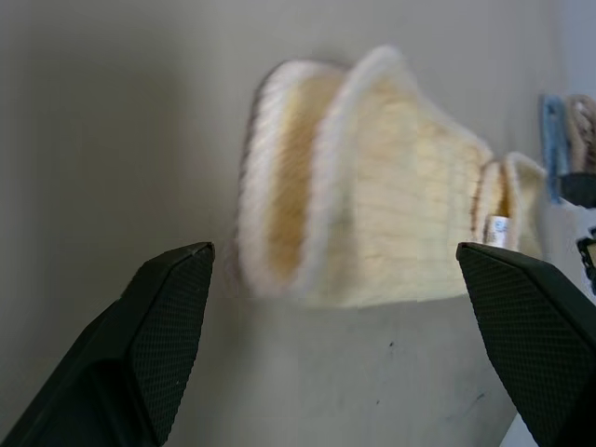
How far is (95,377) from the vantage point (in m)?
0.06

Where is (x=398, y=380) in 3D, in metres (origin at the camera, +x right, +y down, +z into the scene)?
(0.053, 0.083, 0.193)

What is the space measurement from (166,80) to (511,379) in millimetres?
113

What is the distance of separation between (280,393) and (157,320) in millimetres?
81

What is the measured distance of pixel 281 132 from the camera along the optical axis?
12.2 centimetres

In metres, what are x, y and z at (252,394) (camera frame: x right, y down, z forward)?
(-0.015, 0.057, 0.121)

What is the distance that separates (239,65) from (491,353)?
111mm

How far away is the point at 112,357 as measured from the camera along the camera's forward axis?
5.6cm

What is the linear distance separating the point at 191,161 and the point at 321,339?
88 millimetres

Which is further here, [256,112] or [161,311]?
[256,112]

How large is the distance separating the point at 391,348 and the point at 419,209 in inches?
2.89

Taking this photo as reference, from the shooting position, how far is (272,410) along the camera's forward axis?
128mm

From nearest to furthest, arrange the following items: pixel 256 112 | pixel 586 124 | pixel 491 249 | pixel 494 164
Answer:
pixel 491 249 → pixel 256 112 → pixel 494 164 → pixel 586 124

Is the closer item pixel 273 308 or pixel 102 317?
pixel 102 317

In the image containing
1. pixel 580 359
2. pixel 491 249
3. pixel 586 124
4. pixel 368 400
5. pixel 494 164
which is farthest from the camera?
pixel 586 124

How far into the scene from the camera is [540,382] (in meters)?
0.07

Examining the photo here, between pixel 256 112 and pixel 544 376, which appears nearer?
pixel 544 376

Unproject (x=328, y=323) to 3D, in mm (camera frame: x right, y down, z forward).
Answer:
(13, 41, 153)

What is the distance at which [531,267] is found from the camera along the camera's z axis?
0.244 ft

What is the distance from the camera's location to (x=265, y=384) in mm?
126

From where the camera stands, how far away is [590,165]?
0.48 metres

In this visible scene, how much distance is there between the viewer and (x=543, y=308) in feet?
0.22
